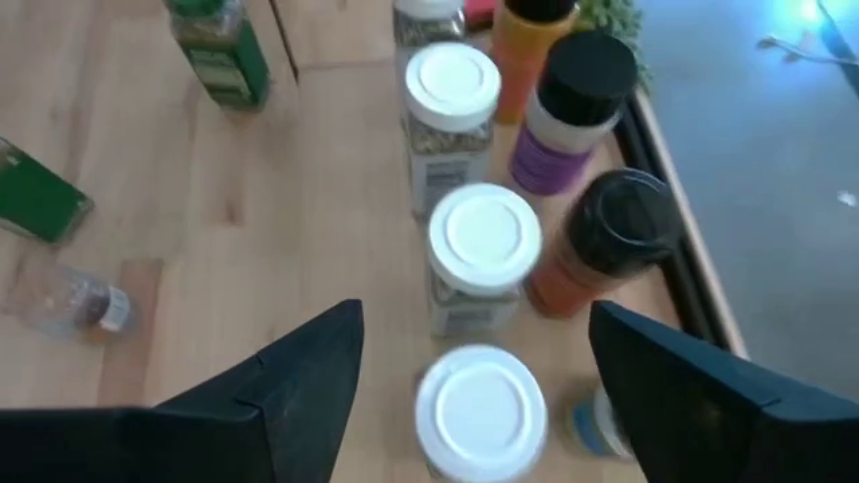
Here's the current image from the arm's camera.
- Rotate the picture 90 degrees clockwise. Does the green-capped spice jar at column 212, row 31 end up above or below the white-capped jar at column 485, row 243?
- above
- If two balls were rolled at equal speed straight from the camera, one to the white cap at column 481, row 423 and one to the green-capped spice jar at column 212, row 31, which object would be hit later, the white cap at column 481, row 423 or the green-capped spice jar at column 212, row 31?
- the green-capped spice jar
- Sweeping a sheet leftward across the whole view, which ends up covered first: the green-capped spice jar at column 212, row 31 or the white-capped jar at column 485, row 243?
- the white-capped jar
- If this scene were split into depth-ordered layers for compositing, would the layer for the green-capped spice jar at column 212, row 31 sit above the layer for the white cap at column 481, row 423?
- no
